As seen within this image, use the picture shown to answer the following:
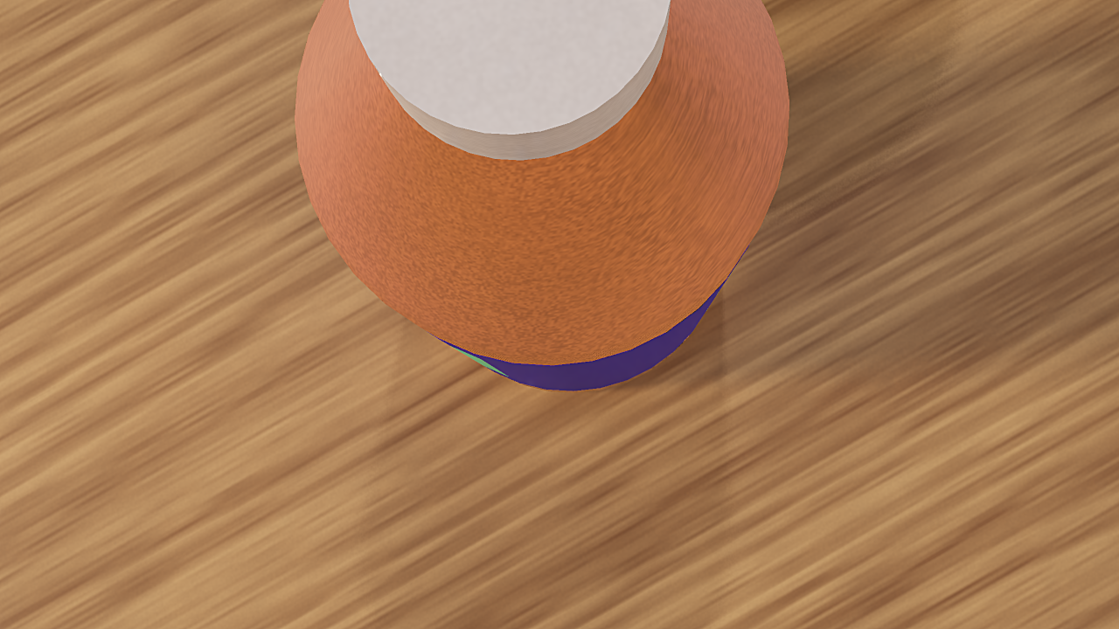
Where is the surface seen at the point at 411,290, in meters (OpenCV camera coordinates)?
(-0.018, -0.003, 0.195)

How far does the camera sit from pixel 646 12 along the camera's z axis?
0.471 feet

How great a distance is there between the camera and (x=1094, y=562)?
0.330 metres

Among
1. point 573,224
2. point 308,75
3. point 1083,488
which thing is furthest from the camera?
point 1083,488

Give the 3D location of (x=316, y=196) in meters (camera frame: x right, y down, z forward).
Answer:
(-0.031, -0.015, 0.201)

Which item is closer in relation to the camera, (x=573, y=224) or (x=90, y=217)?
(x=573, y=224)

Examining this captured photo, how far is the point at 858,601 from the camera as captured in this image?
0.331 m

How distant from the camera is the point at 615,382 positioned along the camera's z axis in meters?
0.315

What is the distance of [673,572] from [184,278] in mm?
123

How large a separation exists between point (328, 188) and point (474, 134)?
5.5 centimetres

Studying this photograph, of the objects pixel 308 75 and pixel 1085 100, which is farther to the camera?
pixel 1085 100

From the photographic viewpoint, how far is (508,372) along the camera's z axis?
0.878 feet

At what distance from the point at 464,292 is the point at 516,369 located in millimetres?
51

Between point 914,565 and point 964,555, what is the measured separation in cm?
1.1

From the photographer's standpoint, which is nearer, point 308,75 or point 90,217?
point 308,75

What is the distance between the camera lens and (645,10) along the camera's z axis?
144mm

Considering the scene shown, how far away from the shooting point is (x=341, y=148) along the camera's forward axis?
188mm

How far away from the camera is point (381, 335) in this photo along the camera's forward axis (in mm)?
339

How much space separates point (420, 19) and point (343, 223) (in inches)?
2.23

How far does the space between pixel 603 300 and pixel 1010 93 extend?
0.590 feet

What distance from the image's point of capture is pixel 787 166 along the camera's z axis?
1.112ft

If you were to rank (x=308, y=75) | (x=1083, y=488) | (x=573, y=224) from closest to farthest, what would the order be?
(x=573, y=224) < (x=308, y=75) < (x=1083, y=488)

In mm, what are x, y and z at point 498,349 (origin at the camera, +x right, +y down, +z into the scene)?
(-8, 4, 200)
